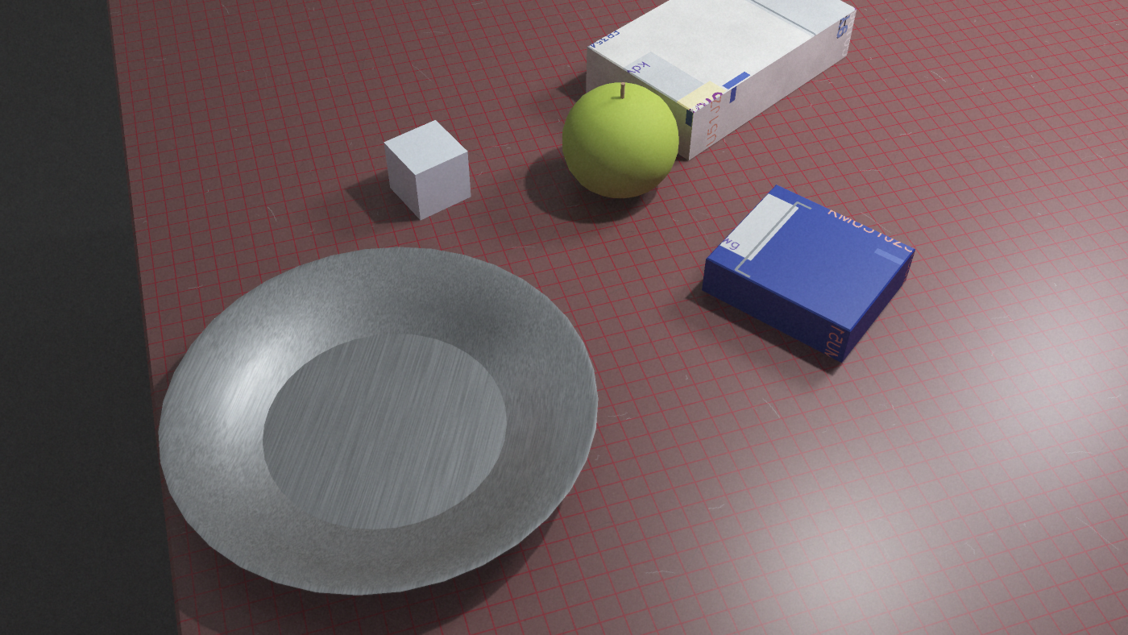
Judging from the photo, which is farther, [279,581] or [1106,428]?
[1106,428]

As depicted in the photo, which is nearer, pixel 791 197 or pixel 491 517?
pixel 491 517

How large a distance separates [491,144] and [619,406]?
0.743ft

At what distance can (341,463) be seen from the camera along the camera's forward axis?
0.602 metres

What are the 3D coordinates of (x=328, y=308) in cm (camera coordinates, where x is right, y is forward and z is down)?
(-13.0, 66.2, -0.5)

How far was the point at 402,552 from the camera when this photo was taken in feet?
1.837

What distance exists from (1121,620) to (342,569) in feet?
1.174

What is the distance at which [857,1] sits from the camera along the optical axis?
88.5cm

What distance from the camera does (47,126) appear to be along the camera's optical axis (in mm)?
1827

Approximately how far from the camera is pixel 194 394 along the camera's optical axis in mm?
612

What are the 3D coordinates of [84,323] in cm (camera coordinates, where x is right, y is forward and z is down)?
(-62.4, 155.9, 0.8)

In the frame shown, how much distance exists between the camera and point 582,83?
0.818 metres

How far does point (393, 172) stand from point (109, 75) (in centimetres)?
137.1

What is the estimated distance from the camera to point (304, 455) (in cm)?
60.6

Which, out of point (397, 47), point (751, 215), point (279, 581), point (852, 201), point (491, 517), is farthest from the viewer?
point (397, 47)

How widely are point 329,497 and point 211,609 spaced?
0.075 meters

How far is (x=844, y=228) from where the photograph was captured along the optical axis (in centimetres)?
68.4
